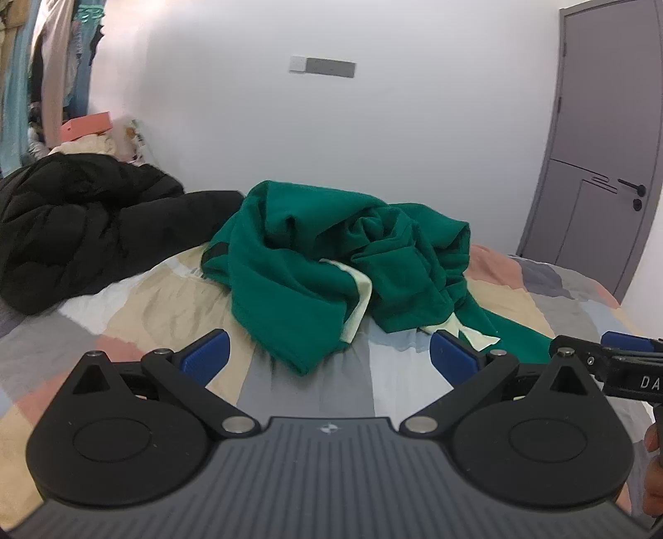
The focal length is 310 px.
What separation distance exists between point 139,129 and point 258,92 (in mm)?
761

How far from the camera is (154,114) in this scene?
1.472 meters

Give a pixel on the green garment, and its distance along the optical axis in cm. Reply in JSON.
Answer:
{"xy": [332, 257], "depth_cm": 46.7}

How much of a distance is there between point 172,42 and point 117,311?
5.568 feet

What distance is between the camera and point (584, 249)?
1205 mm

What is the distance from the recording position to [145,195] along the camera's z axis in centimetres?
71.2

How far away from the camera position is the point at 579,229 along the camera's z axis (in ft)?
4.110

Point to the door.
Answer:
[601, 166]

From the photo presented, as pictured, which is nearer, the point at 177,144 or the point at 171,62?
the point at 171,62

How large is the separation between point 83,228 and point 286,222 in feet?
1.329

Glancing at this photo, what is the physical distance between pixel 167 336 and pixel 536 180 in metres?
2.053

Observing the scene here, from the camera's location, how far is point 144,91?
4.520 ft

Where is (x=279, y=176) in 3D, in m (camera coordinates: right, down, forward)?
(-0.291, -0.529, 1.702)

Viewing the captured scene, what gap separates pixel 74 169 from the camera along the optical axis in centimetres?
47.2

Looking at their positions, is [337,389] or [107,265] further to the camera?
[107,265]

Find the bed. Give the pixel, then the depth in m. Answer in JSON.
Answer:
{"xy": [166, 307], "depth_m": 0.425}

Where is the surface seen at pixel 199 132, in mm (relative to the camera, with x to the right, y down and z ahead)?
(-767, -803, 1577)

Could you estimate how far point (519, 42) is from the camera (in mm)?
1214

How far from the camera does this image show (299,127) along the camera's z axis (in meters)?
1.574

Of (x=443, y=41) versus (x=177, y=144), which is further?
(x=177, y=144)
